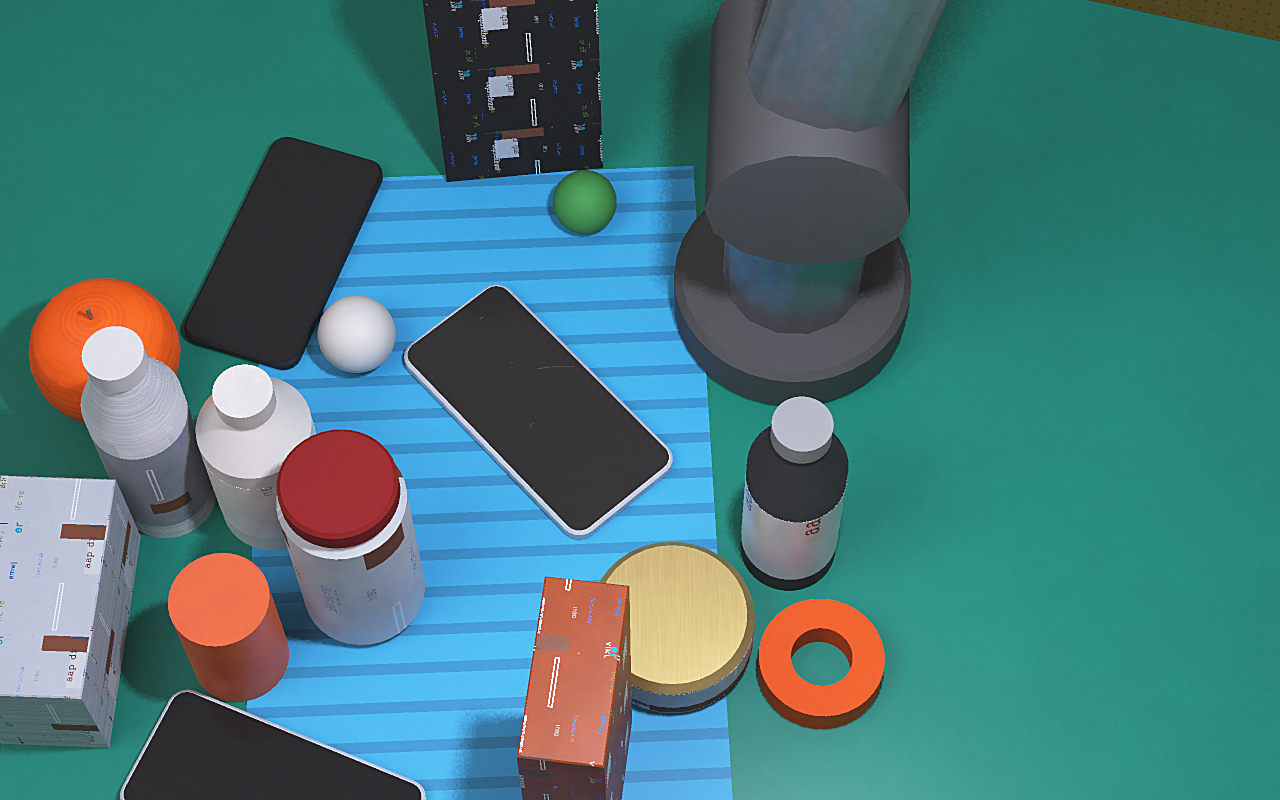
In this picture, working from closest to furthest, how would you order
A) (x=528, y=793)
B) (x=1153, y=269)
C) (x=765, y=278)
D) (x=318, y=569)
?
(x=528, y=793) → (x=318, y=569) → (x=765, y=278) → (x=1153, y=269)

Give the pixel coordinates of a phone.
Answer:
(538, 411)

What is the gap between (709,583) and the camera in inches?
50.04

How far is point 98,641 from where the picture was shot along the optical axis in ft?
4.056

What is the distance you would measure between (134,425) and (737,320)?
1.093 ft

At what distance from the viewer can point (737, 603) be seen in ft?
4.153

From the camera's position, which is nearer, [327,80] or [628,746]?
[628,746]

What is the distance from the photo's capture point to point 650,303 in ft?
4.558

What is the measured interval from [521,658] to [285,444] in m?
0.170

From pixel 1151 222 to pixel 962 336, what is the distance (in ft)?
0.445

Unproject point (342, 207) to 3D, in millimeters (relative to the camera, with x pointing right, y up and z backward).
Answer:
(-170, 110, -1410)

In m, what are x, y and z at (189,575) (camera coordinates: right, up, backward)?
(-0.225, -0.088, -1.229)

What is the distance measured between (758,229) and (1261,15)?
4.773 ft

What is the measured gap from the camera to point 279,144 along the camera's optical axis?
143.0 centimetres

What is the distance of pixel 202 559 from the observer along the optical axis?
1.233 meters

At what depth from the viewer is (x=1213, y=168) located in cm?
143.1

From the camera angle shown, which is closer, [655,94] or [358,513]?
[358,513]

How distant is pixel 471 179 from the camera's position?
1427mm
